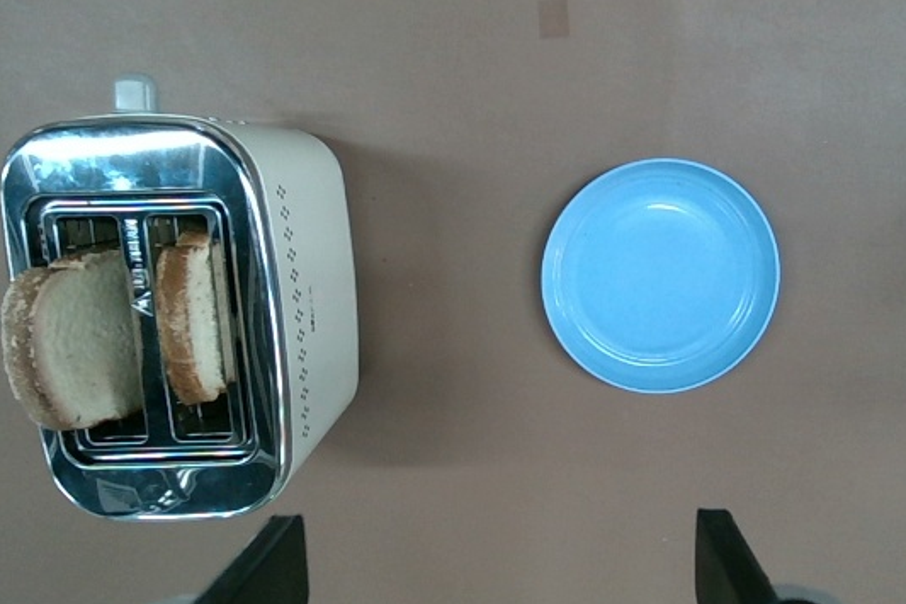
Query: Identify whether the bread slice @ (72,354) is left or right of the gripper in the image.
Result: That's left.
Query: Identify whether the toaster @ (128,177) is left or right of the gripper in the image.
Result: That's left.
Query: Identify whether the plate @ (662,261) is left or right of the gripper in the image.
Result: That's right.
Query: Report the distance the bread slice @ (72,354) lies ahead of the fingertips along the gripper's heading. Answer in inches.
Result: Approx. 8.0 in.
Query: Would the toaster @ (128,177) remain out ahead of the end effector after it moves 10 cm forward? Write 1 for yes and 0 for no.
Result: 1
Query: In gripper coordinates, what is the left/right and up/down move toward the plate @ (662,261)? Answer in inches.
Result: It's 4.2 in right and 1.6 in up in the gripper's frame.
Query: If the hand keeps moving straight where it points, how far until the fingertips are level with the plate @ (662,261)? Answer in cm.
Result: Around 40.1 cm forward.
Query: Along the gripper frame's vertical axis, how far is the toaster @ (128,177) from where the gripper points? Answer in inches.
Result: You'd move 4.0 in up.
